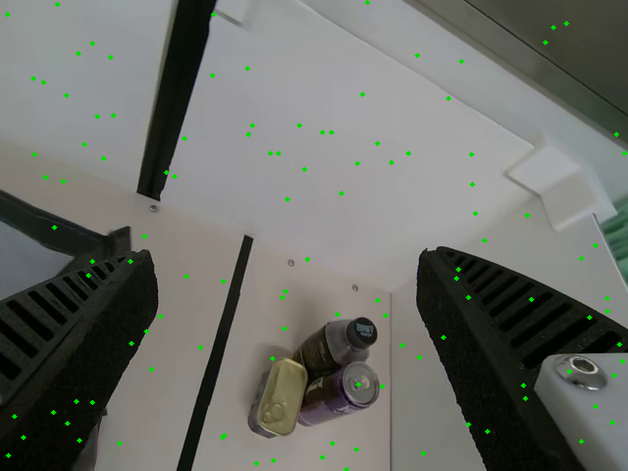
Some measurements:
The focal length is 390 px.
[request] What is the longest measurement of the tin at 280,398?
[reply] 0.102 m
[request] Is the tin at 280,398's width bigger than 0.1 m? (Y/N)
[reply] N
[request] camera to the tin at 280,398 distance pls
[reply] 0.528 m
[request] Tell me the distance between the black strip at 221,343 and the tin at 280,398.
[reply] 0.122 m
